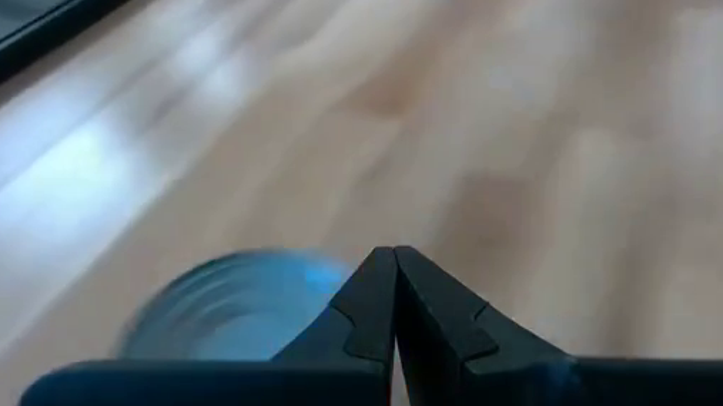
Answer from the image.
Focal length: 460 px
how far is the spot at (x=251, y=210) from the spot at (x=434, y=180) in real life
Report lengths in centimeters. 9.0cm
How far away from the viewer does the spot at (x=649, y=210) sit in centimeters? 20.4cm
Distance of the spot at (x=281, y=181) relative to the spot at (x=431, y=279) in centimeters? 16.0cm
Which has the larger depth value, the spot at (x=251, y=210) or the spot at (x=632, y=297)? the spot at (x=251, y=210)
Can you tell me whether the spot at (x=431, y=279) or the spot at (x=273, y=220) is closer to the camera? the spot at (x=431, y=279)
